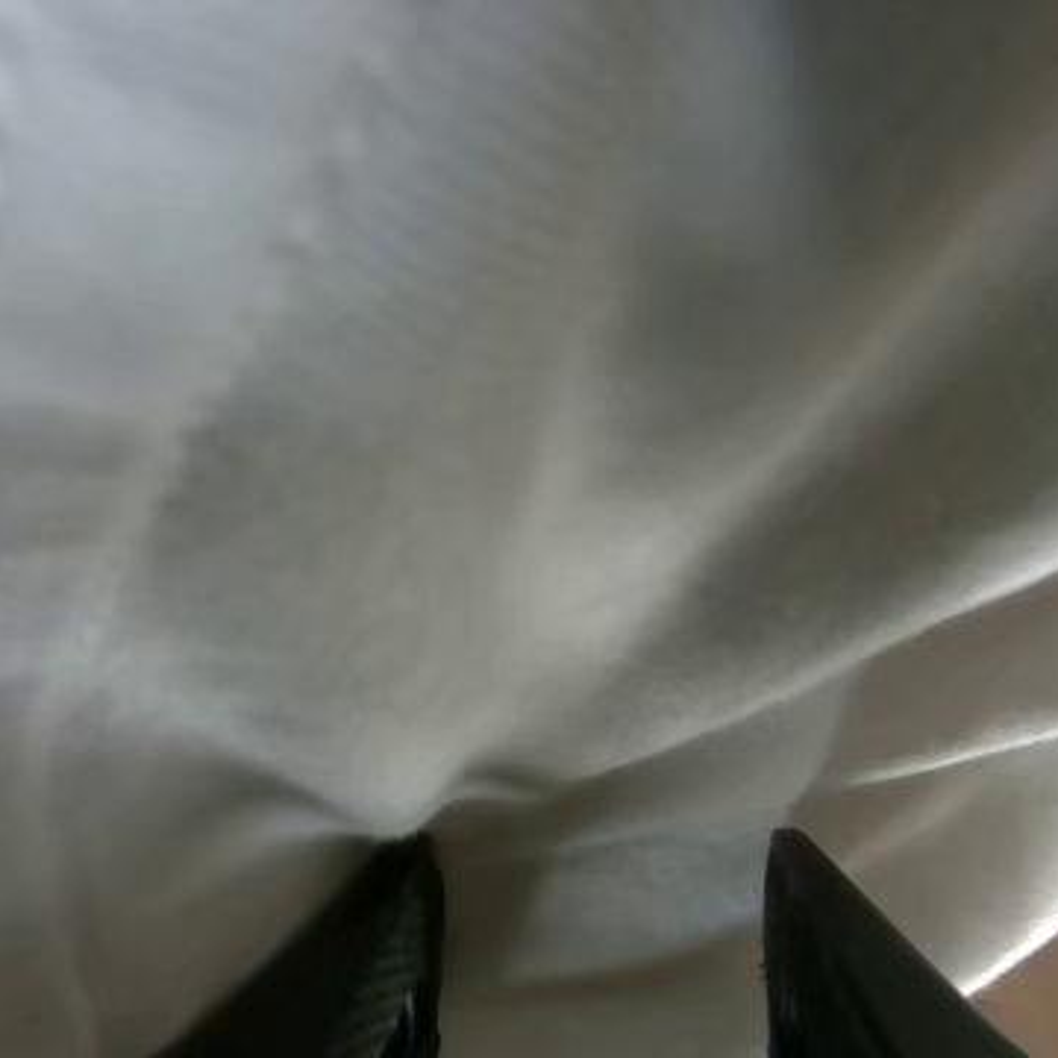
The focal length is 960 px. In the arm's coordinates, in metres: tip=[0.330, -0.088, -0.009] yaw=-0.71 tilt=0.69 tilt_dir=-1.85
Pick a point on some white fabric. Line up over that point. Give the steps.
White fabric: at (562, 427)
Where the gripper would land: (582, 822)
Offset right in the image: about 0.005 m (as if seen from straight overhead; perspective puts the point's pixel left of the landing spot)
Offset up in the image: about 0.042 m
Image right, in the arm's axes = (cos(yaw), sin(yaw)) = (cos(-0.71), sin(-0.71)) = (0.758, -0.652)
Image up, in the arm's axes = (-sin(yaw), cos(yaw)) = (0.652, 0.758)
Move = offset right * image right + offset up * image up = 0.005 * (0.758, -0.652) + 0.042 * (0.652, 0.758) = (0.031, 0.029) m
Goal = tip + move = (0.330, -0.088) + (0.031, 0.029) = (0.361, -0.059) m
Length of the move = sqrt(0.031^2 + 0.029^2) = 0.042 m
Lined up to begin with (within 0.02 m)? 0.042 >= 0.02, so no
